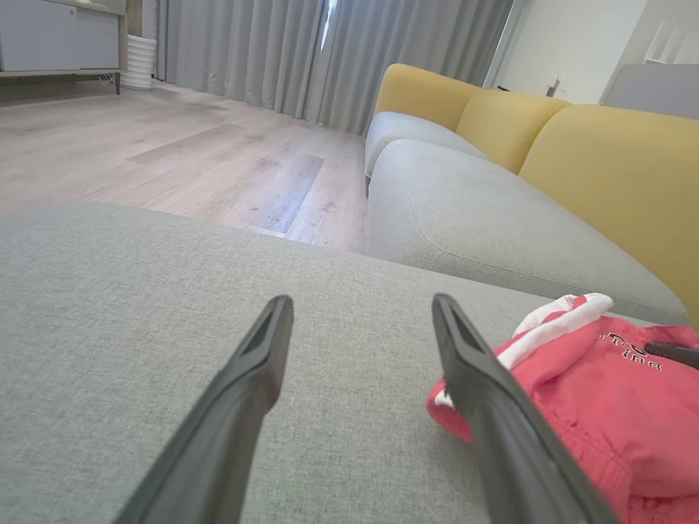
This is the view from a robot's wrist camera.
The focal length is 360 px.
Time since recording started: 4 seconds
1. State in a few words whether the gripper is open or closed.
The gripper is open
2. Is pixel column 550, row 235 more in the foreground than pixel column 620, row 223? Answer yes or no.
Yes.
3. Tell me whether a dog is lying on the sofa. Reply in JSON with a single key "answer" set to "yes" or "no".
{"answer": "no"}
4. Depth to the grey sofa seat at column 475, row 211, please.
27.5 inches from the camera.
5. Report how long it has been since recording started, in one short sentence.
It has been 4 seconds since recording started.
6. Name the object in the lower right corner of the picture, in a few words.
A red and white garment
